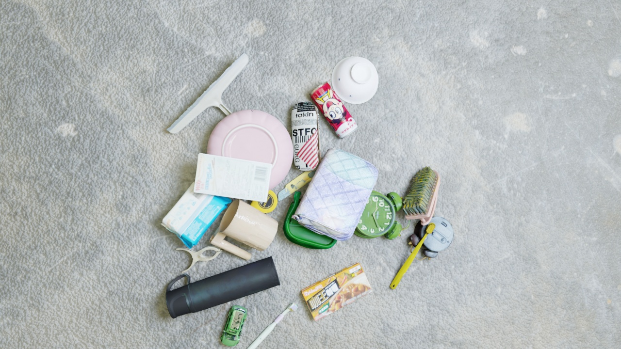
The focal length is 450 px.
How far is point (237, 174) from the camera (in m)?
0.938
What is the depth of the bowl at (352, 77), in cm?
105.6
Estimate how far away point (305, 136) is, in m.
1.008
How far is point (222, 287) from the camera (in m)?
0.954
